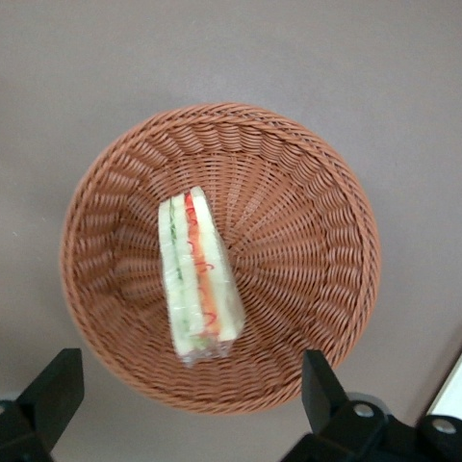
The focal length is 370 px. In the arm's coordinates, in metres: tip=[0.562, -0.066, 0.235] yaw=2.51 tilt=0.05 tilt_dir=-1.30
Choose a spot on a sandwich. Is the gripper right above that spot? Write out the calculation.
Sandwich: pixel (198, 279)
Where the gripper would land: (213, 279)
Error right in the image ≈ -0.012 m
Error up in the image ≈ 0.000 m
Image right, in the arm's axes = (cos(yaw), sin(yaw)) = (cos(2.51), sin(2.51)) = (-0.807, 0.590)
Image up, in the arm's axes = (-sin(yaw), cos(yaw)) = (-0.590, -0.807)
Move = error right × image right + error up × image up = -0.012 × (-0.807, 0.590) + 0.000 × (-0.590, -0.807) = (0.010, -0.007) m
New position = tip + move = (0.562, -0.066) + (0.010, -0.007) = (0.572, -0.073) m
Length of the move = √(0.010² + (-0.007)²) = 0.012 m
Lined up (within 0.02 m)? 0.012 < 0.02, so yes
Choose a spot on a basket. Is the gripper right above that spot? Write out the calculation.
Basket: pixel (317, 241)
Where the gripper would land: (213, 279)
Error right in the image ≈ 0.100 m
Error up in the image ≈ 0.017 m
Image right, in the arm's axes = (cos(yaw), sin(yaw)) = (cos(2.51), sin(2.51)) = (-0.807, 0.590)
Image up, in the arm's axes = (-sin(yaw), cos(yaw)) = (-0.590, -0.807)
Move = error right × image right + error up × image up = 0.100 × (-0.807, 0.590) + 0.017 × (-0.590, -0.807) = (-0.091, 0.045) m
New position = tip + move = (0.562, -0.066) + (-0.091, 0.045) = (0.471, -0.021) m
Length of the move = √((-0.091)² + 0.045²) = 0.102 m
Lined up (within 0.02 m)? 0.102 ≥ 0.02, so no
